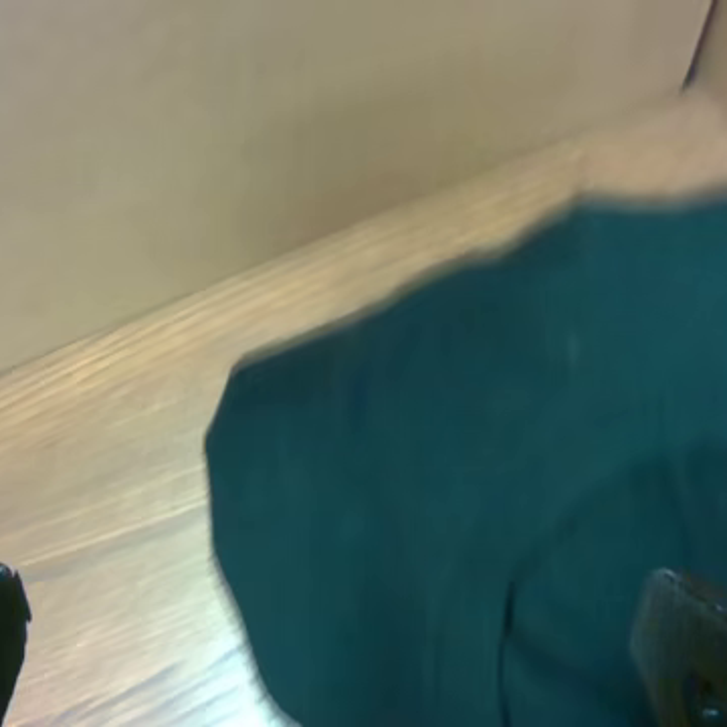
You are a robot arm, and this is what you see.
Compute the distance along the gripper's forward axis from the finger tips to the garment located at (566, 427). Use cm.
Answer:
28.1 centimetres
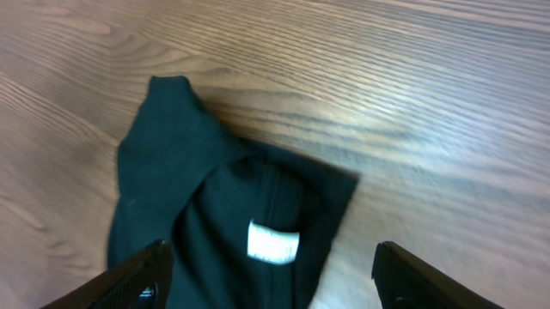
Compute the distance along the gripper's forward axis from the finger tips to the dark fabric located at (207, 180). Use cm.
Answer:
9.5 centimetres
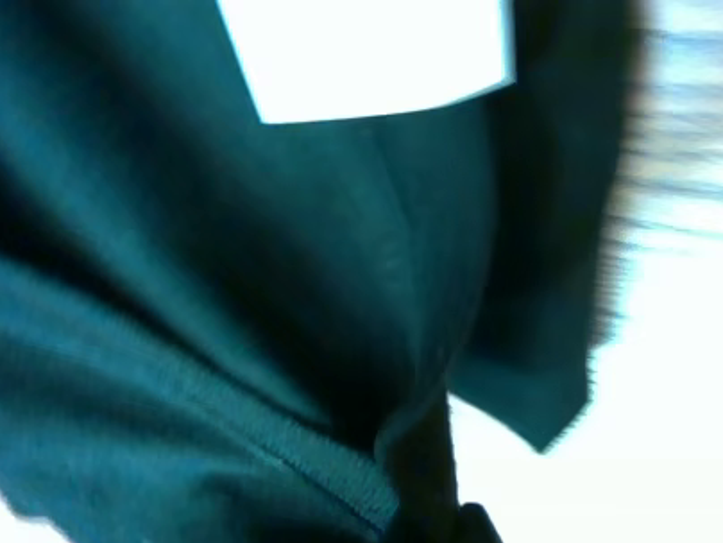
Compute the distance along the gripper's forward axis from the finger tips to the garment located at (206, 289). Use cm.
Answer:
9.0 centimetres
